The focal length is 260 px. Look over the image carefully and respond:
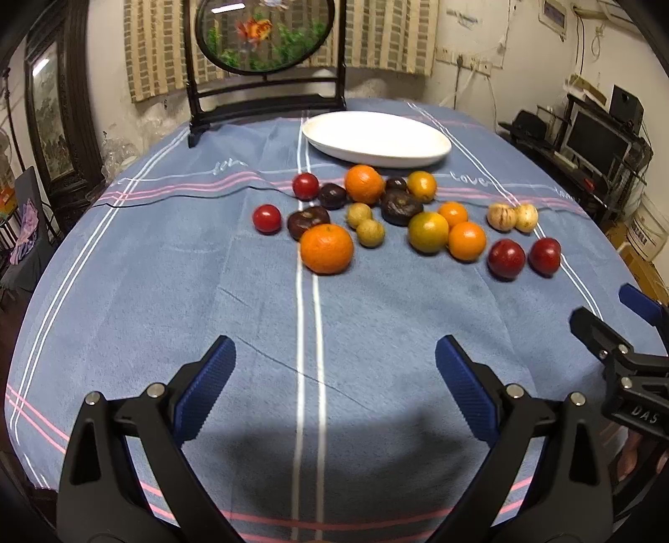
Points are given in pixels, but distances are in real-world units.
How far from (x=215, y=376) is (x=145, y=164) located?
489 mm

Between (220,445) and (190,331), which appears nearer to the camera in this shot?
(220,445)

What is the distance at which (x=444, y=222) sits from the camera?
22.1cm

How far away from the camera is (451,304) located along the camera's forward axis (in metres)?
0.190

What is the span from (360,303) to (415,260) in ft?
0.242

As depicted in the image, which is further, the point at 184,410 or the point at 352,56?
the point at 352,56

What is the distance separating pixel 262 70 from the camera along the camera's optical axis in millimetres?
427

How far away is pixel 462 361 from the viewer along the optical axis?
8.6 centimetres

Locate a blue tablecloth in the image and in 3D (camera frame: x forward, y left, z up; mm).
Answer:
(250, 317), at (182, 62, -39)

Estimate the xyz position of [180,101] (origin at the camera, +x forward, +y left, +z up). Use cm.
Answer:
(91.1, 76.3, 81.1)

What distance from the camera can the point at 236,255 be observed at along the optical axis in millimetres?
225

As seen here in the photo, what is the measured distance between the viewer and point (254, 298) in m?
0.194

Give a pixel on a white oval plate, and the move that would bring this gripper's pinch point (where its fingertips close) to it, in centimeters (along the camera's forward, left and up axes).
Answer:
(376, 139), offset (29.9, -7.8, 26.6)

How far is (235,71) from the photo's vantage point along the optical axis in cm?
41.0

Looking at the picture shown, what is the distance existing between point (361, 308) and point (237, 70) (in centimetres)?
55.7

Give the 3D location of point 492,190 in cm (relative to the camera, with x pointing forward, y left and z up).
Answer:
(33.1, -24.3, 11.6)

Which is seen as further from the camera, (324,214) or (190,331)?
(324,214)

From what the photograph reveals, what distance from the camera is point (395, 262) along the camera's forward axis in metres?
0.226
